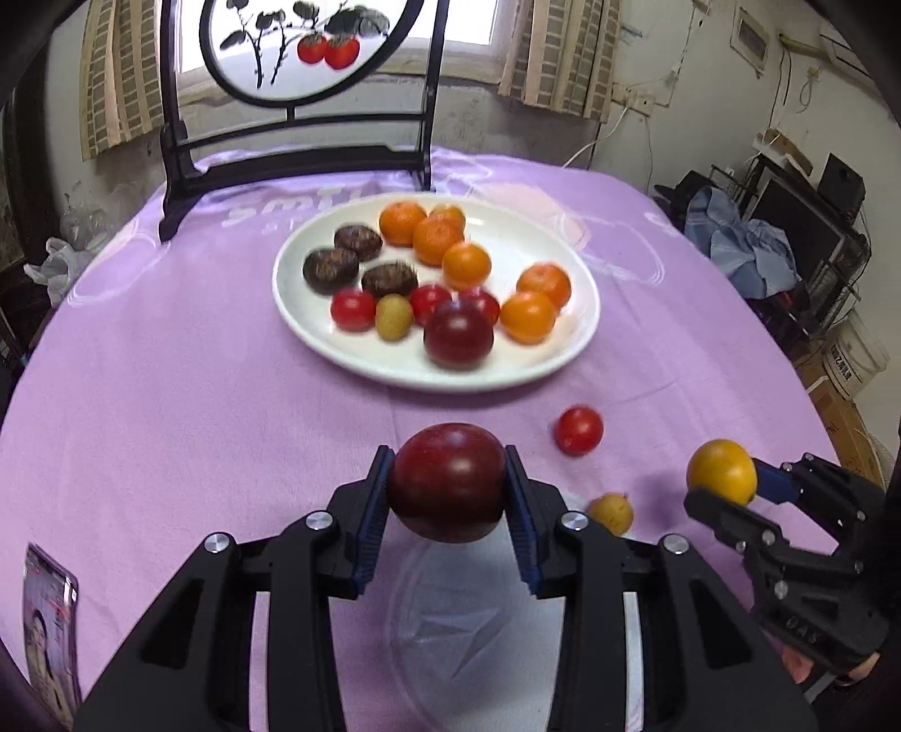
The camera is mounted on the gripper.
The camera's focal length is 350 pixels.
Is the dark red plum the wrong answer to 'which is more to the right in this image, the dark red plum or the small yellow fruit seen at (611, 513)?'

yes

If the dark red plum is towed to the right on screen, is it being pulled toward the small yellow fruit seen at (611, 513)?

yes

